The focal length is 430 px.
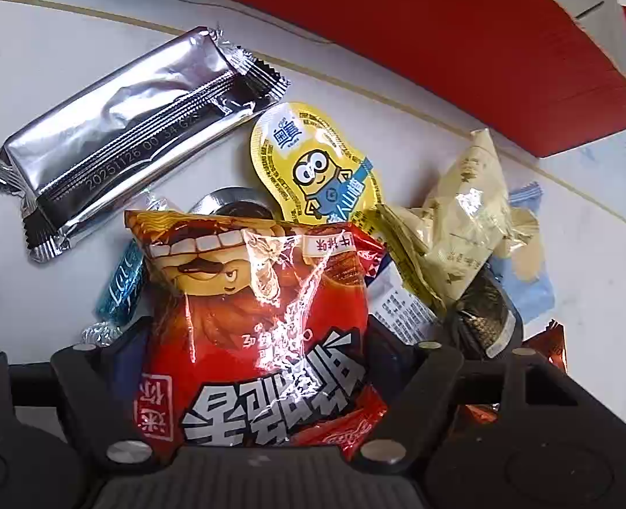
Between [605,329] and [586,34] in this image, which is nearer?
[586,34]

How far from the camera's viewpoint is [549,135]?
244 mm

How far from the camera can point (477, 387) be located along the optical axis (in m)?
0.094

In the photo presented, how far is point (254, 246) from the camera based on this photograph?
13.2cm

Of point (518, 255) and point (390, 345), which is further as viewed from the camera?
point (518, 255)

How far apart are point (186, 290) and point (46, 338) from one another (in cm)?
6.8

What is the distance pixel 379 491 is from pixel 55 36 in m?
0.200

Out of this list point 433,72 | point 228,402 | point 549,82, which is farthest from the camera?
point 433,72

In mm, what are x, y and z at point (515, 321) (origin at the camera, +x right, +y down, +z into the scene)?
(99, 34, 192)

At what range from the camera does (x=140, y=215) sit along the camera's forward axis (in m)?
0.133

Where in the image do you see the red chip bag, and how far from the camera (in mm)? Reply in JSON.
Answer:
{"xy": [256, 297], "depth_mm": 128}

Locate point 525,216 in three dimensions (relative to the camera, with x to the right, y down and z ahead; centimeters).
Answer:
(10.6, -1.7, 19.6)

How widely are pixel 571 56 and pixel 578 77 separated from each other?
0.67 inches

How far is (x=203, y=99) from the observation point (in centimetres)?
17.3

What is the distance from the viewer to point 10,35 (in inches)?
5.43

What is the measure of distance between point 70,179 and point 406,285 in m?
0.147

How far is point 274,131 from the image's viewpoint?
0.175 metres

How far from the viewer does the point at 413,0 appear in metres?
0.168
